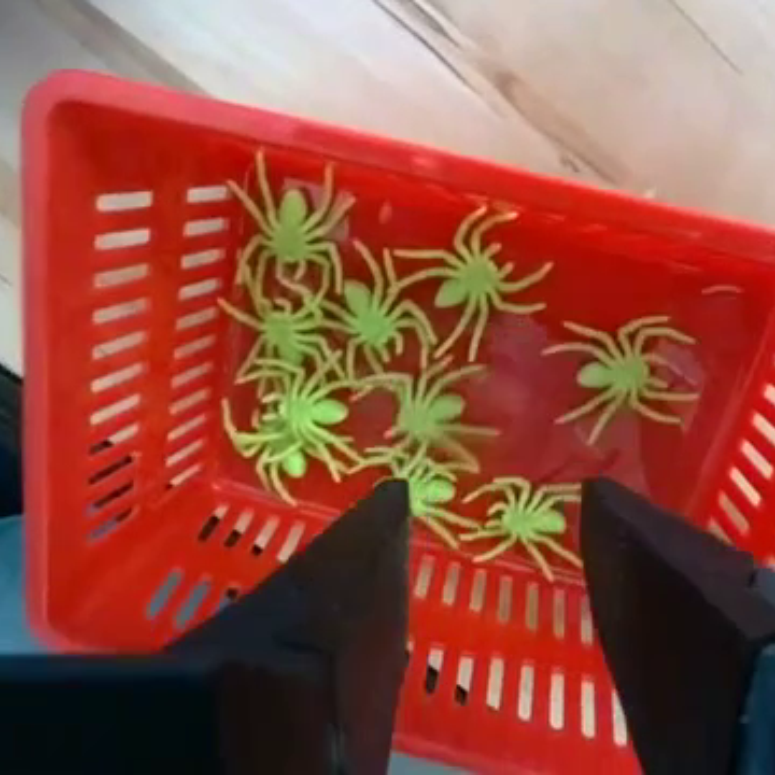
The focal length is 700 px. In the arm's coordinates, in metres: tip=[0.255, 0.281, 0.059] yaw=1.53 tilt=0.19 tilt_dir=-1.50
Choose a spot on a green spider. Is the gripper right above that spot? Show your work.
Green spider: pixel (621, 375)
Going straight down, the gripper lands at: (533, 369)
Error right in the picture ≈ 0.021 m
Error up in the picture ≈ 0.000 m
Picture right, in the arm's axes = (cos(yaw), sin(yaw)) = (cos(1.53), sin(1.53)) = (0.041, 0.999)
Picture up, in the arm's axes = (-sin(yaw), cos(yaw)) = (-0.999, 0.041)
Move = error right × picture right + error up × picture up = 0.021 × (0.041, 0.999) + 0.000 × (-0.999, 0.041) = (0.001, 0.021) m
Target = tip + move = (0.255, 0.281) + (0.001, 0.021) = (0.256, 0.302) m
Distance to move = √(0.001² + 0.021²) = 0.021 m
Lined up (within 0.02 m)? 0.021 ≥ 0.02, so no
